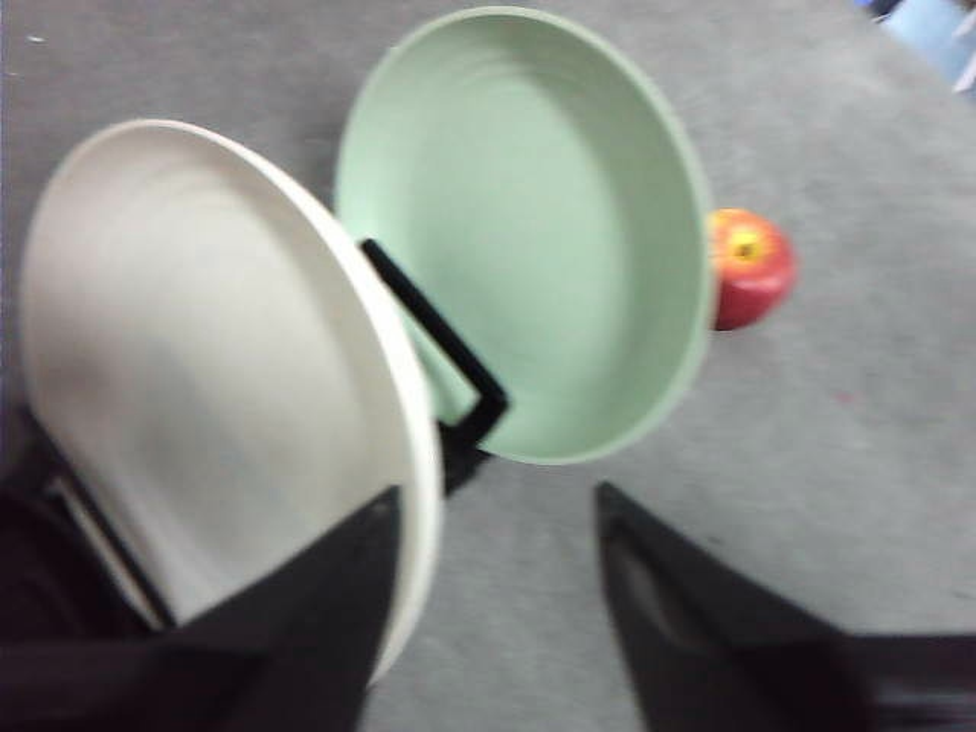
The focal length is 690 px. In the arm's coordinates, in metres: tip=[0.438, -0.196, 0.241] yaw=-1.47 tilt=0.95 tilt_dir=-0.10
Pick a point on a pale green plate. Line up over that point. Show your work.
Pale green plate: pixel (528, 229)
Where the gripper would land: (435, 593)
Offset right in the picture ≈ 0.042 m
Offset up in the picture ≈ 0.176 m
Picture right, in the arm's axes = (cos(yaw), sin(yaw)) = (cos(-1.47), sin(-1.47)) = (0.101, -0.995)
Picture up, in the arm's axes = (-sin(yaw), cos(yaw)) = (0.995, 0.101)
Move = offset right × picture right + offset up × picture up = 0.042 × (0.101, -0.995) + 0.176 × (0.995, 0.101) = (0.179, -0.024) m
Target = tip + move = (0.438, -0.196) + (0.179, -0.024) = (0.617, -0.220) m
Length of the move = √(0.179² + (-0.024)²) = 0.181 m
Lined up to begin with (within 0.02 m)? 0.181 ≥ 0.02, so no
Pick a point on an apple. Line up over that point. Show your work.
Apple: pixel (751, 269)
Where the gripper would land: (435, 593)
Offset right in the picture ≈ 0.203 m
Offset up in the picture ≈ 0.231 m
Picture right, in the arm's axes = (cos(yaw), sin(yaw)) = (cos(-1.47), sin(-1.47)) = (0.101, -0.995)
Picture up, in the arm's axes = (-sin(yaw), cos(yaw)) = (0.995, 0.101)
Move = offset right × picture right + offset up × picture up = 0.203 × (0.101, -0.995) + 0.231 × (0.995, 0.101) = (0.250, -0.179) m
Target = tip + move = (0.438, -0.196) + (0.250, -0.179) = (0.688, -0.375) m
Length of the move = √(0.250² + (-0.179)²) = 0.307 m
Lined up to begin with (within 0.02 m)? 0.307 ≥ 0.02, so no
